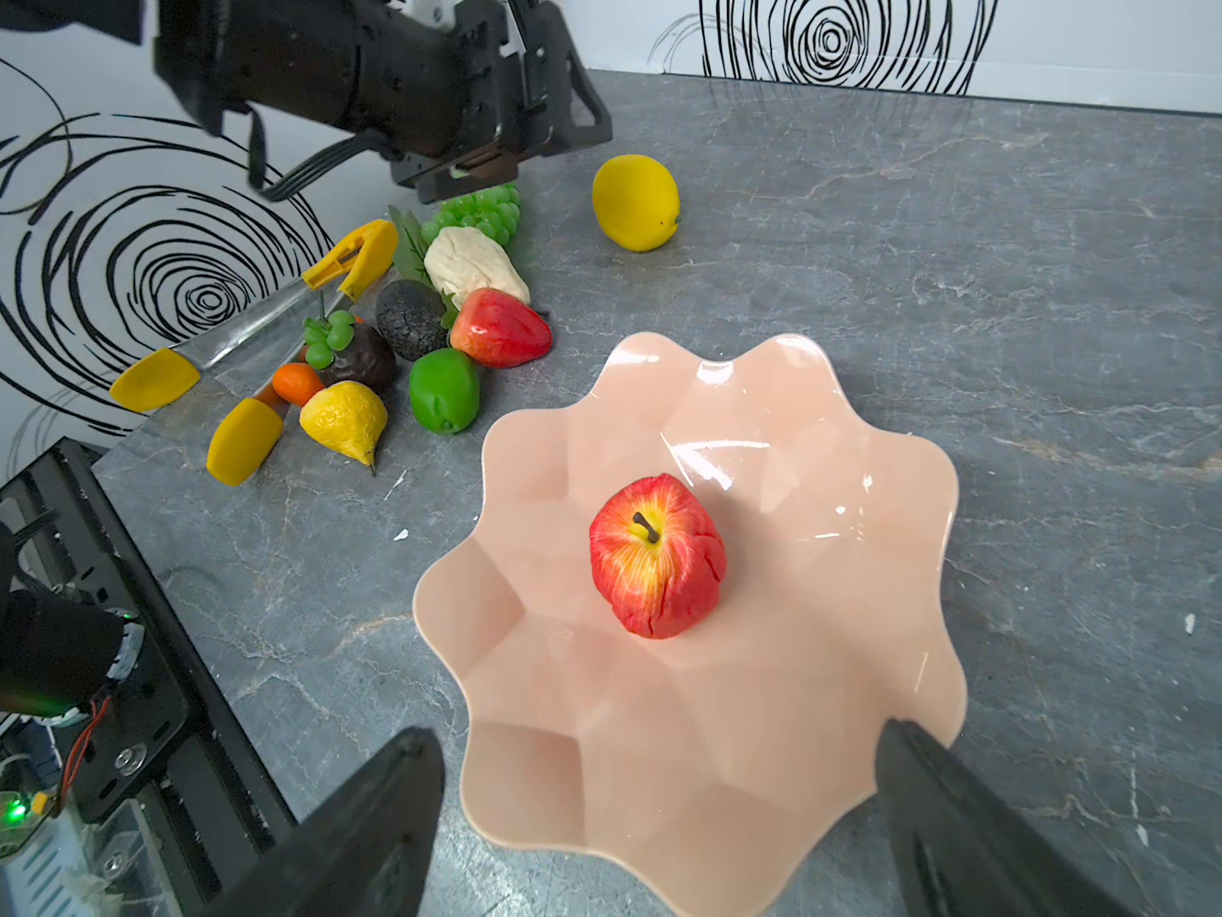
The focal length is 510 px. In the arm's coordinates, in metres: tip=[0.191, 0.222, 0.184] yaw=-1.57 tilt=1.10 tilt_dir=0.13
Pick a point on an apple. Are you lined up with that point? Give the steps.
Apple: at (655, 539)
Going straight down, the gripper lands at: (737, 800)
Offset right in the image ≈ -0.024 m
Offset up in the image ≈ 0.093 m
Image right, in the arm's axes = (cos(yaw), sin(yaw)) = (cos(-1.57), sin(-1.57)) = (0.001, -1.000)
Image up, in the arm's axes = (-sin(yaw), cos(yaw)) = (1.000, 0.001)
Move = offset right * image right + offset up * image up = -0.024 * (0.001, -1.000) + 0.093 * (1.000, 0.001) = (0.093, 0.024) m
New position = tip + move = (0.191, 0.222) + (0.093, 0.024) = (0.284, 0.246) m
Length of the move = sqrt(0.093^2 + 0.024^2) = 0.096 m
Lined up (within 0.02 m)? 0.096 >= 0.02, so no
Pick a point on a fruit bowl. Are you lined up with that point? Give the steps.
Fruit bowl: at (681, 756)
Going straight down, the gripper lands at: (737, 800)
Offset right in the image ≈ -0.025 m
Offset up in the image ≈ 0.017 m
Image right, in the arm's axes = (cos(yaw), sin(yaw)) = (cos(-1.57), sin(-1.57)) = (0.001, -1.000)
Image up, in the arm's axes = (-sin(yaw), cos(yaw)) = (1.000, 0.001)
Move = offset right * image right + offset up * image up = -0.025 * (0.001, -1.000) + 0.017 * (1.000, 0.001) = (0.017, 0.025) m
New position = tip + move = (0.191, 0.222) + (0.017, 0.025) = (0.208, 0.247) m
Length of the move = sqrt(0.017^2 + 0.025^2) = 0.030 m
Lined up (within 0.02 m)? 0.030 >= 0.02, so no
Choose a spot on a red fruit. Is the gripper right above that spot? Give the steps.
Red fruit: at (502, 335)
Going straight down, the gripper lands at: (737, 800)
Offset right in the image ≈ -0.151 m
Offset up in the image ≈ 0.287 m
Image right, in the arm's axes = (cos(yaw), sin(yaw)) = (cos(-1.57), sin(-1.57)) = (0.001, -1.000)
Image up, in the arm's axes = (-sin(yaw), cos(yaw)) = (1.000, 0.001)
Move = offset right * image right + offset up * image up = -0.151 * (0.001, -1.000) + 0.287 * (1.000, 0.001) = (0.287, 0.151) m
New position = tip + move = (0.191, 0.222) + (0.287, 0.151) = (0.478, 0.373) m
Length of the move = sqrt(0.287^2 + 0.151^2) = 0.324 m
Lined up (within 0.02 m)? 0.324 >= 0.02, so no
